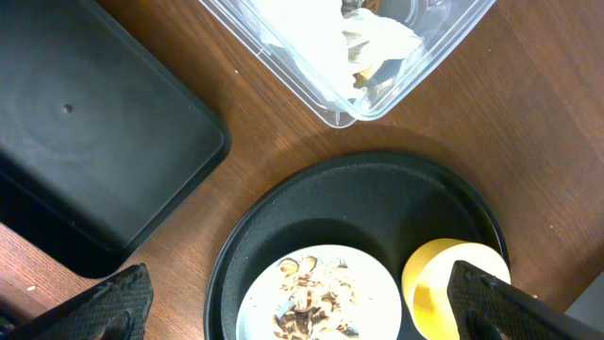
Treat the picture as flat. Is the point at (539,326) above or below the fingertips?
Below
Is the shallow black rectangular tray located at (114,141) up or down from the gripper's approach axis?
Down
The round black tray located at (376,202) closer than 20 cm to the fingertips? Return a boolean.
False
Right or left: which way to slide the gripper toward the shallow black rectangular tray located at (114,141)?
Left
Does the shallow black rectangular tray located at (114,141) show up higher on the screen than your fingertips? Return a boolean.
True
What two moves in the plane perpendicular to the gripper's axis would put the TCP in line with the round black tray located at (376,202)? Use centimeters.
Right: 8.2 cm, then down: 11.3 cm
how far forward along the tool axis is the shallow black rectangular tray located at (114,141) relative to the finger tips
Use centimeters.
20.3 cm
